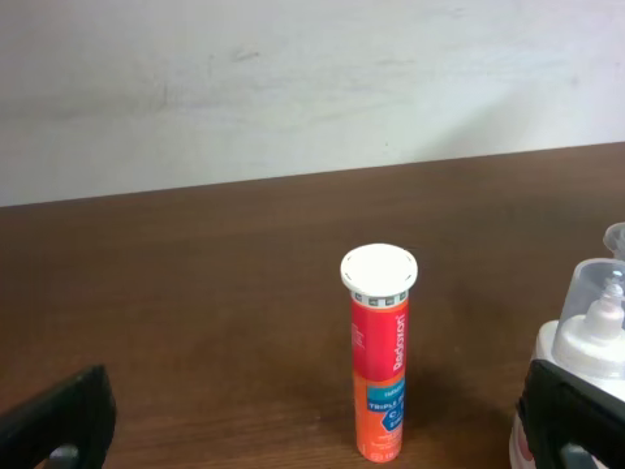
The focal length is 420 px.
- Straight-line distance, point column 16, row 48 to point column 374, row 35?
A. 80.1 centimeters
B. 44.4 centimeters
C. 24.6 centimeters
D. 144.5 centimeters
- B.
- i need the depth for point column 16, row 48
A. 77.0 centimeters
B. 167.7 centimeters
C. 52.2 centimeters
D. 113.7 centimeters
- C.
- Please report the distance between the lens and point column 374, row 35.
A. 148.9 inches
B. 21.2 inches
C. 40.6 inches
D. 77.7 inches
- B.
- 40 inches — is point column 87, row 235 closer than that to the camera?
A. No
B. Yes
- B.
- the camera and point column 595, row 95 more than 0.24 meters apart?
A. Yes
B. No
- A.
